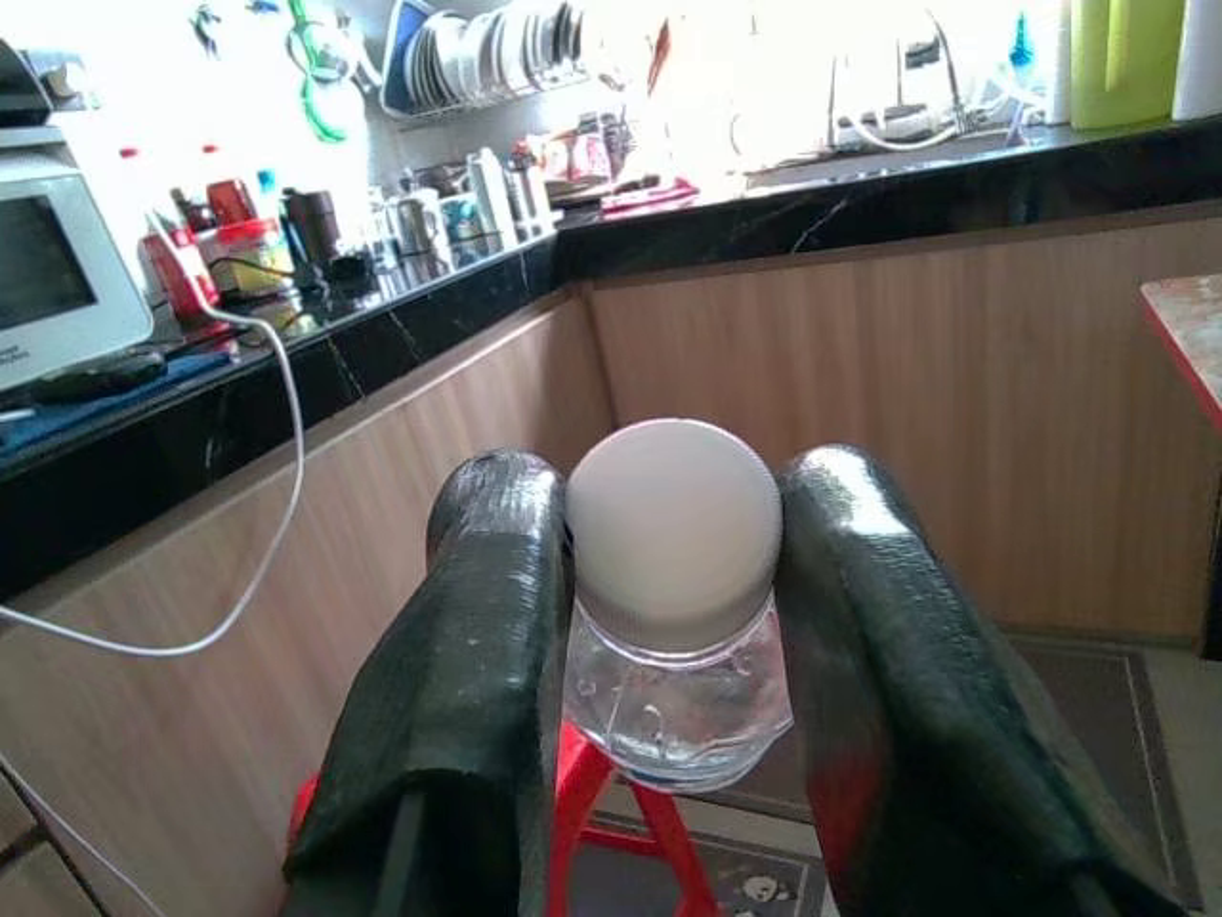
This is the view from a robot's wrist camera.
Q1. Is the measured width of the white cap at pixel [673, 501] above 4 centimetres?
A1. no

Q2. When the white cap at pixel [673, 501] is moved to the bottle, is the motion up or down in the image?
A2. down

